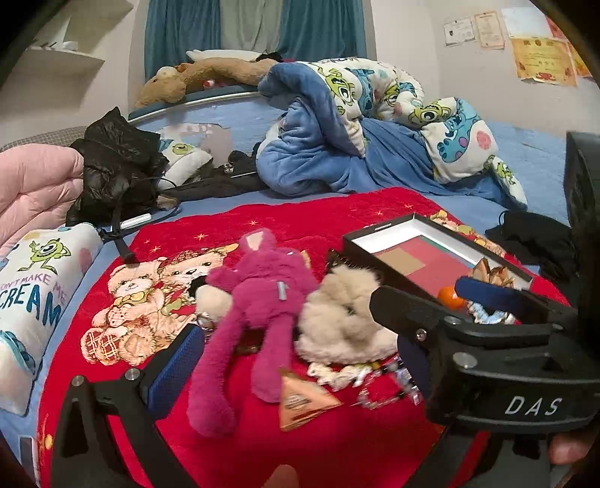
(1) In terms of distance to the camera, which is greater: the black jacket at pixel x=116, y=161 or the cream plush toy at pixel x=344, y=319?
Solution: the black jacket
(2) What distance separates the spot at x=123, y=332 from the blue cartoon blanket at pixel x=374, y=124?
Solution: 104.2cm
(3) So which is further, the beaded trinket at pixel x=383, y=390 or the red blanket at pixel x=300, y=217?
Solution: the red blanket
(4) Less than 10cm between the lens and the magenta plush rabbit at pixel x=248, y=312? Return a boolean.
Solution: false
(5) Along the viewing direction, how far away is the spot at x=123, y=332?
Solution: 25.0cm
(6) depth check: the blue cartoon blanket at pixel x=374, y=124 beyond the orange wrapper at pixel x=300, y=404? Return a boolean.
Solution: true
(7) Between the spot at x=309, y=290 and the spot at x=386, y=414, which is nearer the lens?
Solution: the spot at x=386, y=414
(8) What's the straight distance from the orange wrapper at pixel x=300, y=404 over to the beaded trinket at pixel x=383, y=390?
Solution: 9.0cm
